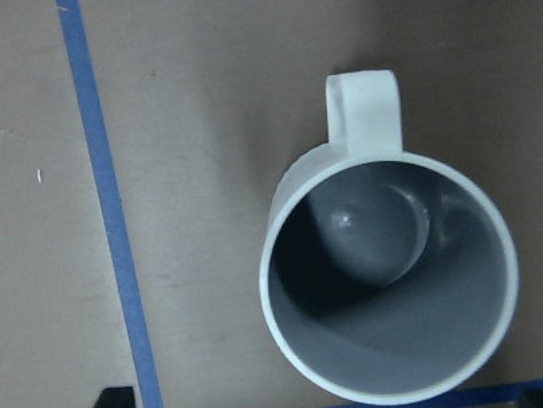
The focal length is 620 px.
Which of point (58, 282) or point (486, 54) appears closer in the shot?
point (486, 54)

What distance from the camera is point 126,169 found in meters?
0.274

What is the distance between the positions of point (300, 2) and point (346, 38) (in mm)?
24

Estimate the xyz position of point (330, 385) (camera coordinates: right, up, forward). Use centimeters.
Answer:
(1.9, -5.9, 20.3)

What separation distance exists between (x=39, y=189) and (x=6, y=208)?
0.71 inches

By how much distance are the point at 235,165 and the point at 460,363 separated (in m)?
0.125

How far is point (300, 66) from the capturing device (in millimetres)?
265

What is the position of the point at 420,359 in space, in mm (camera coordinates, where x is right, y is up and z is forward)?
(52, -54, 217)

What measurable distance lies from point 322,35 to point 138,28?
78 millimetres

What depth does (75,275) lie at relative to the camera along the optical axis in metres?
0.285

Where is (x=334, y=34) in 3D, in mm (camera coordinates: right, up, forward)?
(27, 72, 262)

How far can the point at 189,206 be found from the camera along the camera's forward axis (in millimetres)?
278

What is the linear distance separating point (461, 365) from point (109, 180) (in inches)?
6.50

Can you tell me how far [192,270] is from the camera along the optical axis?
0.285m

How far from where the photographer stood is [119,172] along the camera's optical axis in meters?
0.275

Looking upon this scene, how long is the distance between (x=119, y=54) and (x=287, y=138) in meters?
0.080

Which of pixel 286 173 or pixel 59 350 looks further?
pixel 59 350

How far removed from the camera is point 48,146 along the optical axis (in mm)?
272

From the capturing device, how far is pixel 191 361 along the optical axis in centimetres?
29.5

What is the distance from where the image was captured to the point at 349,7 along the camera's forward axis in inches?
10.24

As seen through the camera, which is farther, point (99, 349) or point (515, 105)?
point (99, 349)
